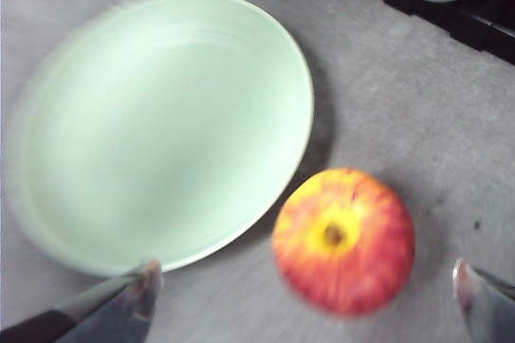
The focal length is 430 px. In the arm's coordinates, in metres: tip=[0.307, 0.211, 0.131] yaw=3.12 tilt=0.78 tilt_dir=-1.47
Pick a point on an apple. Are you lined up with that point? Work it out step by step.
Apple: pixel (342, 241)
Going straight down, the gripper lands at: (325, 301)
Offset right in the image ≈ 0.008 m
Offset up in the image ≈ 0.026 m
Image right, in the arm's axes = (cos(yaw), sin(yaw)) = (cos(3.12), sin(3.12)) = (-1.000, 0.022)
Image up, in the arm's axes = (-sin(yaw), cos(yaw)) = (-0.022, -1.000)
Move = offset right × image right + offset up × image up = 0.008 × (-1.000, 0.022) + 0.026 × (-0.022, -1.000) = (-0.009, -0.026) m
New position = tip + move = (0.307, 0.211) + (-0.009, -0.026) = (0.298, 0.185) m
Distance to move = √((-0.009)² + (-0.026)²) = 0.028 m
Lined up (within 0.02 m)? 0.028 ≥ 0.02, so no
